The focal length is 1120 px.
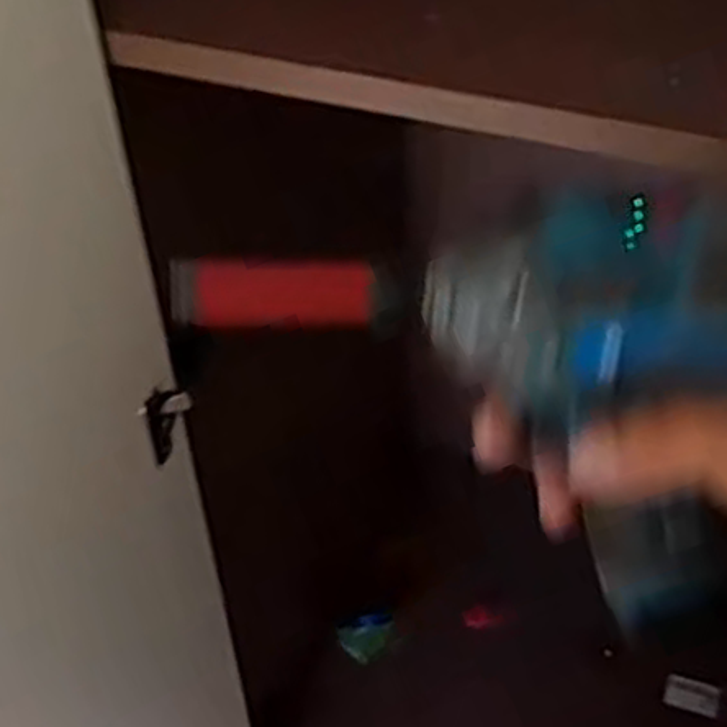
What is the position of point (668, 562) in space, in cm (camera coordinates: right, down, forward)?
(11.1, 7.2, 41.0)

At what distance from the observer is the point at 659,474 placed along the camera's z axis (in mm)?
368

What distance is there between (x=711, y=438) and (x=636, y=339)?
0.167ft

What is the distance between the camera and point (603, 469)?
0.37 m

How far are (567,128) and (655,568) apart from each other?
200 millimetres

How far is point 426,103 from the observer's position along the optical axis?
51.9 centimetres

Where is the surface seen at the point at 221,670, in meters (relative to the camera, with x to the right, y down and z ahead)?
(-0.123, 0.266, 0.965)

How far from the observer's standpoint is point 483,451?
391 millimetres

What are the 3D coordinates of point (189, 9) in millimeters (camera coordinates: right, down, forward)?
(-118, -239, 755)

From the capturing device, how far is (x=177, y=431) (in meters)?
0.74

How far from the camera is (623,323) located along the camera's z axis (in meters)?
0.33

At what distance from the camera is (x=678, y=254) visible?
32.4 cm

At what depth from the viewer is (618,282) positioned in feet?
1.07

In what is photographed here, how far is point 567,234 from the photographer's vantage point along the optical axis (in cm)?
33.3

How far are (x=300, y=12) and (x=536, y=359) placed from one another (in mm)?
494
